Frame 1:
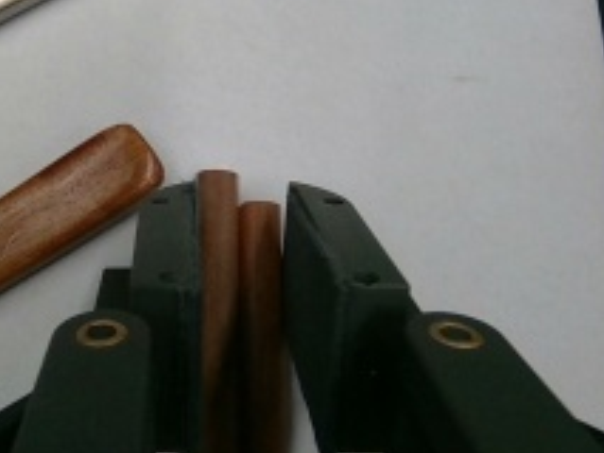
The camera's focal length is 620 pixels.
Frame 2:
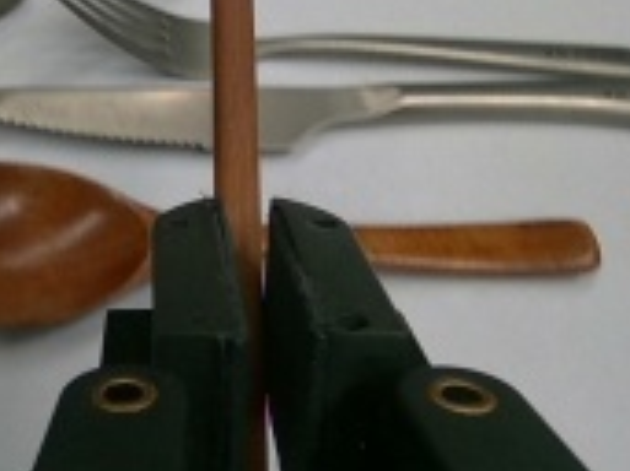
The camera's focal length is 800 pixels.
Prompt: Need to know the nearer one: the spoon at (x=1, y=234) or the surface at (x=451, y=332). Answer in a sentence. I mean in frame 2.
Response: Looking at the spoon at (x=1, y=234) and the surface at (x=451, y=332), what sits nearer the lens is the spoon at (x=1, y=234).

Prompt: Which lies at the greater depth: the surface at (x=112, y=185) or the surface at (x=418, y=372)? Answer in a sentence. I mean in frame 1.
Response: Comparing the surface at (x=418, y=372) and the surface at (x=112, y=185), the more distant object is the surface at (x=112, y=185).

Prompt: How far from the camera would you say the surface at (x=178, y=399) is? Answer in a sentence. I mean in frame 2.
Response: From where the picture was taken, the surface at (x=178, y=399) is about 69 millimeters away.

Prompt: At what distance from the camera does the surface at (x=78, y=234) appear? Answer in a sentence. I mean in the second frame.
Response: Seen from the camera, the surface at (x=78, y=234) lies at a depth of 174 millimeters.

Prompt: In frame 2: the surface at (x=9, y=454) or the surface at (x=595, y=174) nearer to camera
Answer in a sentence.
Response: Looking at the surface at (x=9, y=454) and the surface at (x=595, y=174), the camera sits closer to the surface at (x=9, y=454).

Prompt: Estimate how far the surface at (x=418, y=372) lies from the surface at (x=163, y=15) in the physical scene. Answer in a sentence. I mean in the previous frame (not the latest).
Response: Measured point to point, the surface at (x=163, y=15) and the surface at (x=418, y=372) are 96 millimeters apart.

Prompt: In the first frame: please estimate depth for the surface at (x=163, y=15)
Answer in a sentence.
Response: The camera depth at the surface at (x=163, y=15) is 129 millimeters.

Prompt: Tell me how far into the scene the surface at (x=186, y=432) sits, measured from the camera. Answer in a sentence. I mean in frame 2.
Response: The photo places the surface at (x=186, y=432) at a depth of 65 millimeters.

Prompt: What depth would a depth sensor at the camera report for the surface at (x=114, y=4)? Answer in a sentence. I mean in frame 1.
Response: The depth of the surface at (x=114, y=4) is 128 millimeters.

